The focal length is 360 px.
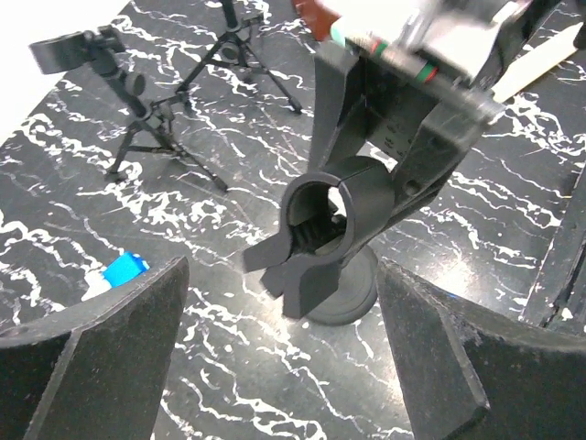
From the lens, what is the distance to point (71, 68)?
254 mm

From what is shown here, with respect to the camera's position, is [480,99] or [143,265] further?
[143,265]

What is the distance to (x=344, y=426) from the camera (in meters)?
0.369

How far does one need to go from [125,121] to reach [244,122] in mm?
173

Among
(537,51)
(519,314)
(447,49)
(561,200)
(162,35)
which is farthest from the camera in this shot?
(162,35)

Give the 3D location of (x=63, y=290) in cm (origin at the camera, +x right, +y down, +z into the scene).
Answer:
(-27.6, 8.3, 44.0)

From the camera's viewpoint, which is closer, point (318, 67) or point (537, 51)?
point (318, 67)

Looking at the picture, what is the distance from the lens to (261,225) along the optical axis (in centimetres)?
44.4

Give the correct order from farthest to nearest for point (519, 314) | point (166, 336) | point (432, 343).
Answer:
point (519, 314) > point (166, 336) > point (432, 343)

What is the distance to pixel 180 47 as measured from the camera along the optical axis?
1.780ft

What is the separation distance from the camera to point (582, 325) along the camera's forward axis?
0.380m

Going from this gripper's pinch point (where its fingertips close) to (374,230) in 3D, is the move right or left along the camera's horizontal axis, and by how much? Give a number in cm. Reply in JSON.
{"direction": "right", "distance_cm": 4.5}

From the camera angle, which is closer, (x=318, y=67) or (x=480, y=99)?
(x=480, y=99)

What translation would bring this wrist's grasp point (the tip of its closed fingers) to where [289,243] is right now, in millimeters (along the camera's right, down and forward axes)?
(4, -7, 40)

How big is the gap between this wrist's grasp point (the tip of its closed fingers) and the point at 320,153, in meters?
0.088

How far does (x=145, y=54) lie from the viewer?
544 millimetres

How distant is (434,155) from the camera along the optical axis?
161 mm

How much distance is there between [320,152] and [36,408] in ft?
0.585

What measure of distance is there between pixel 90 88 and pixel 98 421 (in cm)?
57.5

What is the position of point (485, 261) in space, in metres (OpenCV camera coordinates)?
(0.228, 0.044, 0.407)

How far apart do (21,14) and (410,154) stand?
561 millimetres

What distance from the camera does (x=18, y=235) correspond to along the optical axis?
1.538ft

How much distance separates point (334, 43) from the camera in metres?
0.169

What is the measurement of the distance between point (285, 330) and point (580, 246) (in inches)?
13.93

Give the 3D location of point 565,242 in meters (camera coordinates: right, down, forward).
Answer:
(0.322, 0.022, 0.409)

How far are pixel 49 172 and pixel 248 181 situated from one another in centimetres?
28.3

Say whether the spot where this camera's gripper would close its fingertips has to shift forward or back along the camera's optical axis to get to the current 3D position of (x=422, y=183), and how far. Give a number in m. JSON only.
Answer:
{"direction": "forward", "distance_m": 0.029}
